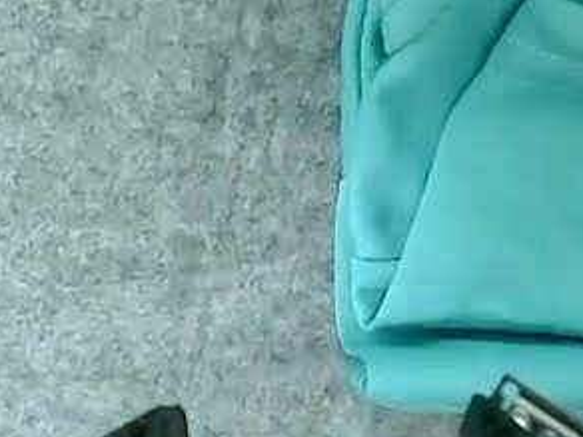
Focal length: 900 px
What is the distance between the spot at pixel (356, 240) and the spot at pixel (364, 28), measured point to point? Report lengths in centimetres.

4.4 centimetres

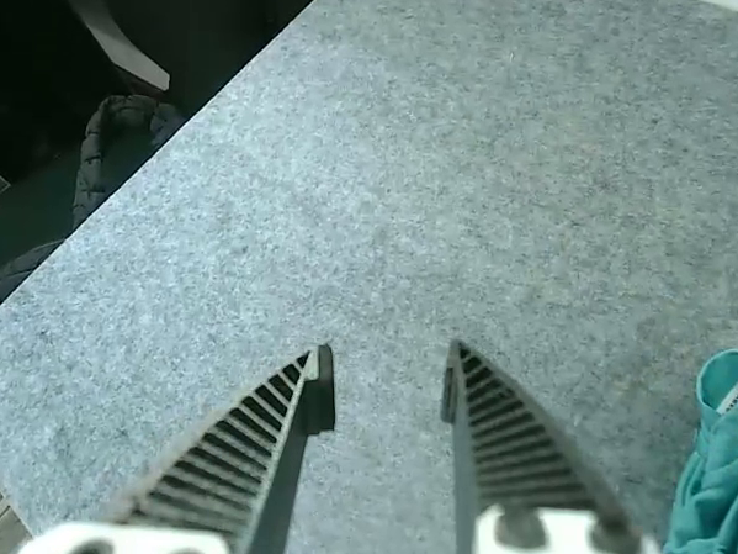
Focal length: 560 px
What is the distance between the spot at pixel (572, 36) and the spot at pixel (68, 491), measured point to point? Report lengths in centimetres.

48.1 centimetres

